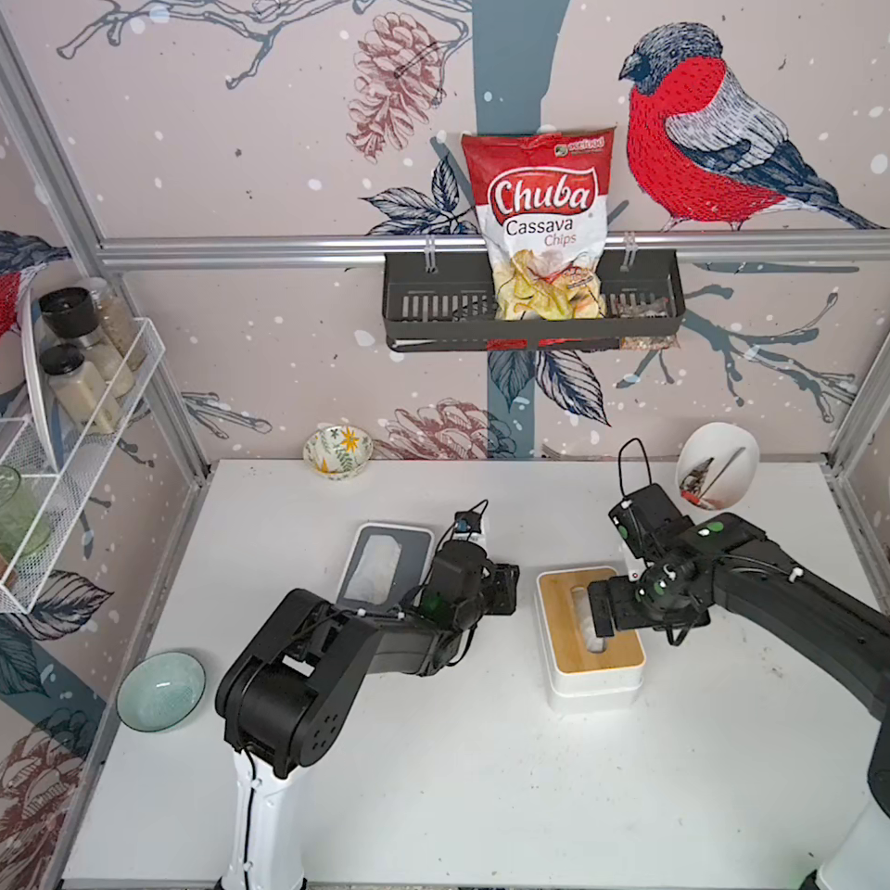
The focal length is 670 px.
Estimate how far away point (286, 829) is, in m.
0.608
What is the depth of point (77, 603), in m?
0.931
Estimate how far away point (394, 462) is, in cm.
125.8
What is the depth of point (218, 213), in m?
0.924
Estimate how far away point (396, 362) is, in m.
1.130
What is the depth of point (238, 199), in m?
0.907
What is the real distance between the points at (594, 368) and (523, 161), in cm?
42.0
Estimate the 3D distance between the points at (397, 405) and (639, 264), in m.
0.473
